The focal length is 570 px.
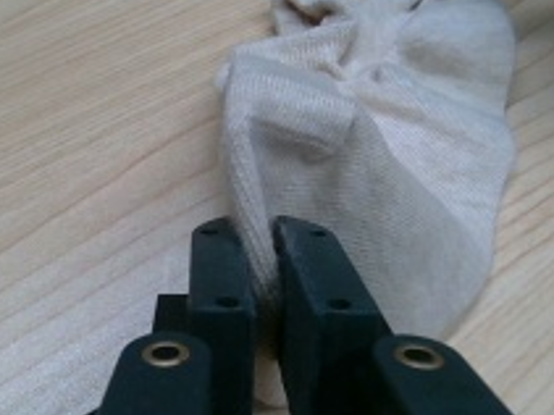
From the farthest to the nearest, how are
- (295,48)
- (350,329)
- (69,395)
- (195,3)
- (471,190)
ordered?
(195,3)
(295,48)
(471,190)
(69,395)
(350,329)

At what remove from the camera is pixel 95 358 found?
0.119 meters

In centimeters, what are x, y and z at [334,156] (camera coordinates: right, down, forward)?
(1.1, -1.0, 11.8)

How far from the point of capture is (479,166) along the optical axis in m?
0.152

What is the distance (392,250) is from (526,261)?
45 mm

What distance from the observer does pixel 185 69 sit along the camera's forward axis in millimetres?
178

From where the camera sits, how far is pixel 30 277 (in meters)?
0.129

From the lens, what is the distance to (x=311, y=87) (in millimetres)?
123

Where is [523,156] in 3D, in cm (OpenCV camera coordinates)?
(6.6, -1.4, 16.6)

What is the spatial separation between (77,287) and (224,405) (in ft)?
0.217

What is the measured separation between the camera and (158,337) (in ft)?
0.237

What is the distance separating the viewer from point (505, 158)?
0.516 feet

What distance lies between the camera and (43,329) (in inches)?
4.78

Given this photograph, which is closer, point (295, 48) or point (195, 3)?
point (295, 48)

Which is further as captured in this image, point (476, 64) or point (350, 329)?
point (476, 64)

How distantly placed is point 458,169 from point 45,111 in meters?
0.115

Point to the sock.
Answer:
(382, 143)

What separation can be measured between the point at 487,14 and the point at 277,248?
0.393 feet
